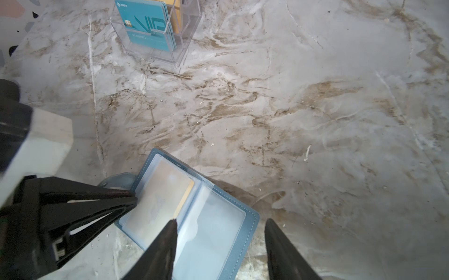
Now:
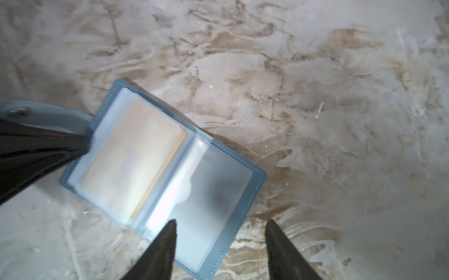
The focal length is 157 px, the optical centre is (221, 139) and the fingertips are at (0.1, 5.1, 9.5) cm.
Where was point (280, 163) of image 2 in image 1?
[275, 205]
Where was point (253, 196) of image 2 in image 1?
[250, 235]
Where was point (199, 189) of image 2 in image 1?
[204, 228]
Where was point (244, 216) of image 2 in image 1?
[244, 254]
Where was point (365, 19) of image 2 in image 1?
[339, 70]
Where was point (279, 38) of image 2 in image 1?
[262, 101]
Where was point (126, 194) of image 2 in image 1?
[152, 231]
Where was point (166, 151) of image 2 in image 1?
[181, 197]
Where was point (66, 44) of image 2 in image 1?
[126, 129]
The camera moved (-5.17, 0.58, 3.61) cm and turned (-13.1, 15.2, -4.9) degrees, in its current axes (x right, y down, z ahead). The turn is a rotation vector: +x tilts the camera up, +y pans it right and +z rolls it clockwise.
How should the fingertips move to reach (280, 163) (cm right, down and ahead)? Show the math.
Match in image 1: (275, 205)
Lens distortion: small
Without the rotation = (275, 205) rotated by (13.1, -15.2, 4.9) degrees = (226, 166)
Shift in x = 226 - 280 = -54 px
Pixels from centre = 226 - 221 = 5 px
Depth = (focal length * move right - pixels from centre * move ahead) / shift = (157 * (-5.17) - 5 * 3.61) / (-54) = (-811.69 - 18.05) / (-54) = -829.74 / (-54) = 15.4 cm
Right of the camera = (x - centre x) * depth / focal length = (280 - 221) * 15.4 / 157 = 5.8 cm
Down from the camera = (y - centre y) * depth / focal length = (163 - 139) * 15.4 / 157 = 2.4 cm
Offset = (right, down, depth) - fingertips = (5.8, 2.4, 15.4) - (0.1, 5.1, 9.5) = (5.7, -2.7, 5.9) cm
Between the fingers? no
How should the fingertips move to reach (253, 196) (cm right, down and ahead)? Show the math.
Match in image 1: (250, 235)
Lens distortion: small
Without the rotation = (250, 235) rotated by (13.1, -15.2, 4.9) degrees = (201, 191)
Shift in x = 201 - 253 = -52 px
Pixels from centre = 201 - 221 = -20 px
Depth = (focal length * move right - pixels from centre * move ahead) / shift = (157 * (-5.17) - (-20) * 3.61) / (-52) = (-811.69 - (-72.2)) / (-52) = -739.49 / (-52) = 14.2 cm
Right of the camera: about 3.0 cm
Down from the camera: about 4.9 cm
Offset = (right, down, depth) - fingertips = (3.0, 4.9, 14.2) - (0.1, 5.1, 9.5) = (2.9, -0.2, 4.7) cm
Between the fingers? no
